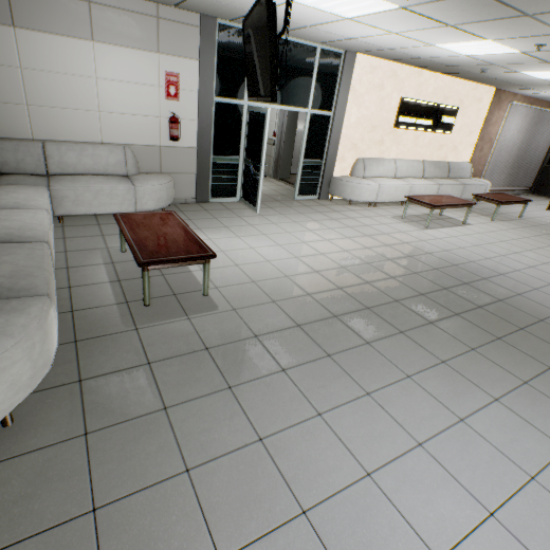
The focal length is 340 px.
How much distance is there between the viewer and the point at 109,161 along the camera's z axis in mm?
5679

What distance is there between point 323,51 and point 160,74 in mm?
3553

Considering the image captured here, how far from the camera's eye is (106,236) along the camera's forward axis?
16.2 ft

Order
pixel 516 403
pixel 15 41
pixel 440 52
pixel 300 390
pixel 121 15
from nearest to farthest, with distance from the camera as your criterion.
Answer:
pixel 300 390
pixel 516 403
pixel 15 41
pixel 121 15
pixel 440 52

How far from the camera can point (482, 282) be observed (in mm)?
5164

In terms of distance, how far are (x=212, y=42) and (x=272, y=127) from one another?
440 centimetres

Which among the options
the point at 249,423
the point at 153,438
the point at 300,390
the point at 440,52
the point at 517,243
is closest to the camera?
the point at 153,438

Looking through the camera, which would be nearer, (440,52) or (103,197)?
(103,197)

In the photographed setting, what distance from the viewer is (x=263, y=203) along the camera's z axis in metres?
7.74

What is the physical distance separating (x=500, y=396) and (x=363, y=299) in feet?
5.45

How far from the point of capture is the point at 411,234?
22.9 feet

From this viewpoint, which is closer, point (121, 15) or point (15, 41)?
point (15, 41)

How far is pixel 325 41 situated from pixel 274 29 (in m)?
4.54

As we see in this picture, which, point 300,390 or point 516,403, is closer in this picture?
point 300,390

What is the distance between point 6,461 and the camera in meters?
1.92

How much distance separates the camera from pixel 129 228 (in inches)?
154

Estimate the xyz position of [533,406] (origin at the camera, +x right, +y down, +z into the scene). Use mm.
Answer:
(2152, 1096, 2922)

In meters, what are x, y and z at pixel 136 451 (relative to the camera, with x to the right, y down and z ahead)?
(-0.86, 1.09, 2.08)

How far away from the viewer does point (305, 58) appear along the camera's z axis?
7003 mm

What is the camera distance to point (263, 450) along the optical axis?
2213mm

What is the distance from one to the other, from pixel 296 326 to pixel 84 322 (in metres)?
2.05

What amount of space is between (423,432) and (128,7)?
22.4 feet

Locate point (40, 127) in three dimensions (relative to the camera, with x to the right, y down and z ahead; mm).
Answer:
(-3734, -2350, 5216)
